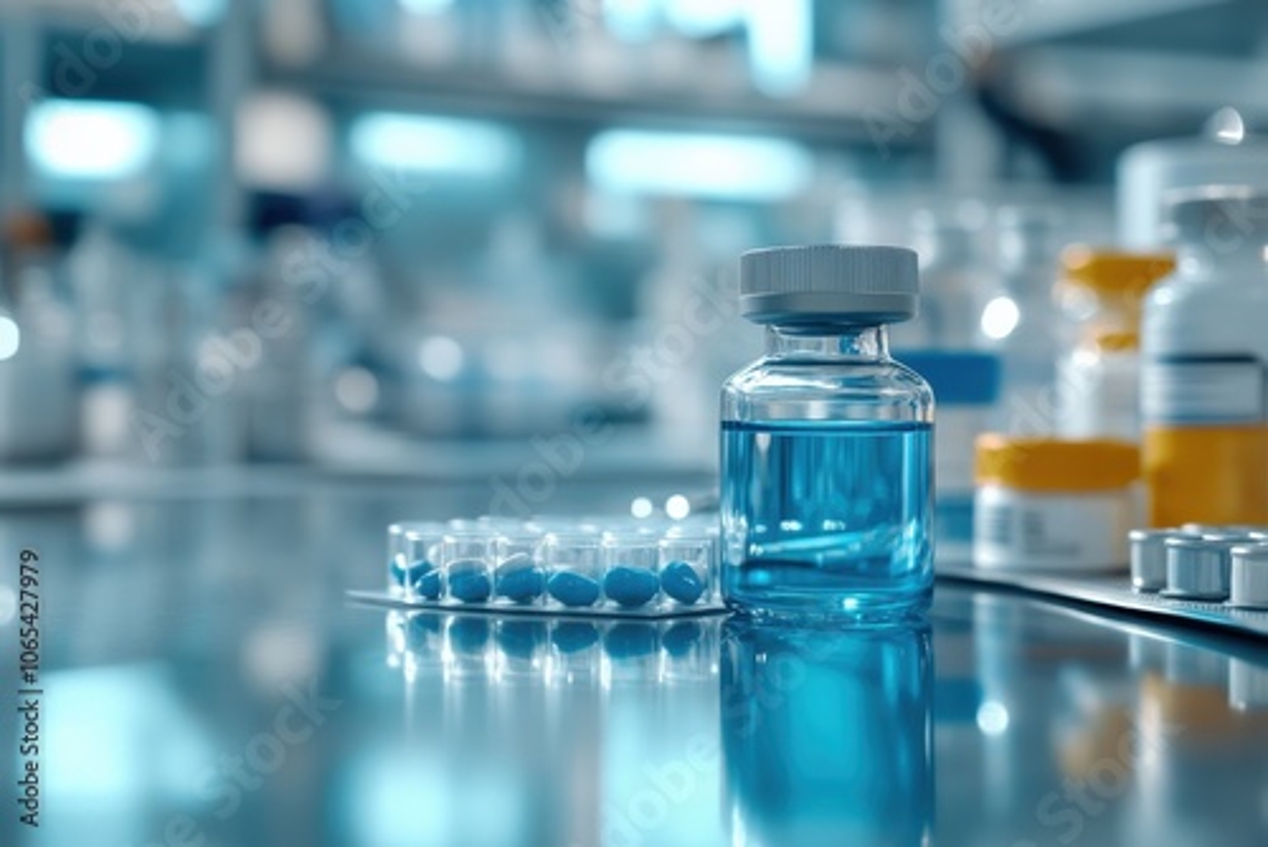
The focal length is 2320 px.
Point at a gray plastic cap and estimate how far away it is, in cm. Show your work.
Location: (830, 285)
Opposite edges: (741, 285), (919, 285)
Apparent span = 919 - 741 = 178 px
True span ≈ 2.9 cm
Distance from the camera = focal length · true span / apparent span = 2320 · 2.9 / 178 = 37.8 cm
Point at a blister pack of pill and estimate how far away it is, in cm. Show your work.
Location: (556, 566)
Opposite edges: (389, 564), (716, 569)
Apparent span = √((716 - 389)² + (569 - 564)²) = 327 px
True span ≈ 5.6 cm
Distance from the camera = focal length · true span / apparent span = 2320 · 5.6 / 327 = 39.7 cm
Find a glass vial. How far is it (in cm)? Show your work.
Location: (828, 442)
Opposite edges: (828, 247), (828, 617)
Apparent span = 617 - 247 = 370 px
True span ≈ 6.1 cm
Distance from the camera = focal length · true span / apparent span = 2320 · 6.1 / 370 = 38.2 cm
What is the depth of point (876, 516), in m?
0.382
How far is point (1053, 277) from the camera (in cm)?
50.7
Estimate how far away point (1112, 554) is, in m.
0.441
